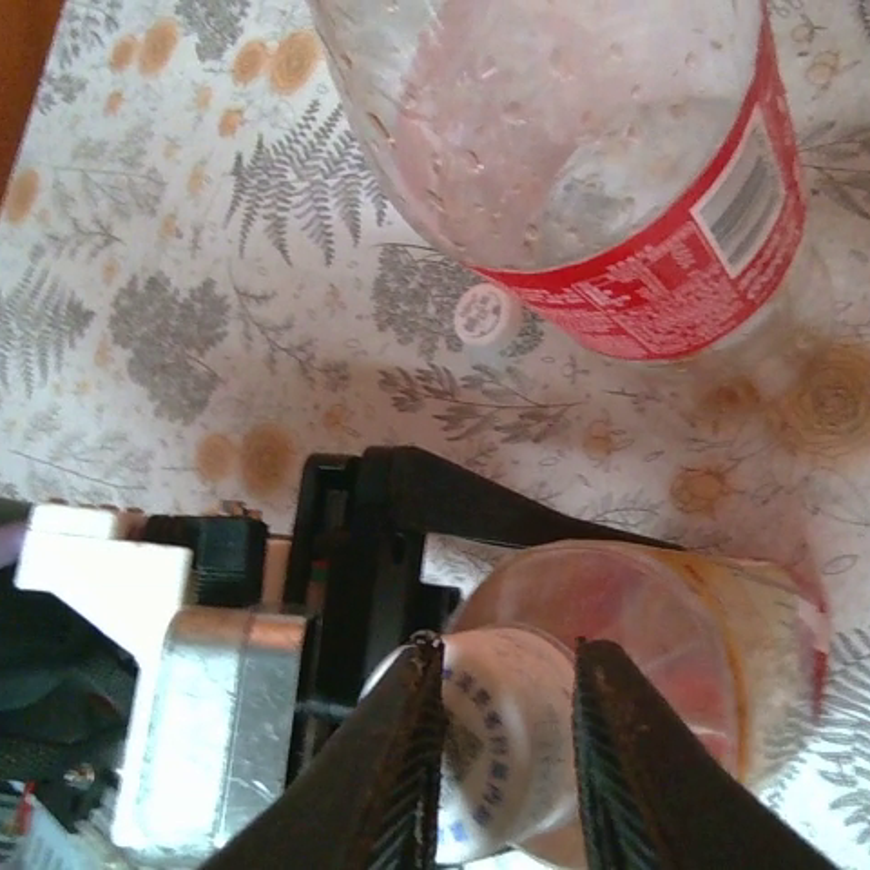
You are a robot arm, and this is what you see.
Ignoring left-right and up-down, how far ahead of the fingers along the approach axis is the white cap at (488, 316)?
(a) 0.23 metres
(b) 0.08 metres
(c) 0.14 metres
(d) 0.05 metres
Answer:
a
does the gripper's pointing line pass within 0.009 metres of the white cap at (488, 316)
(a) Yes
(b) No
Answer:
b
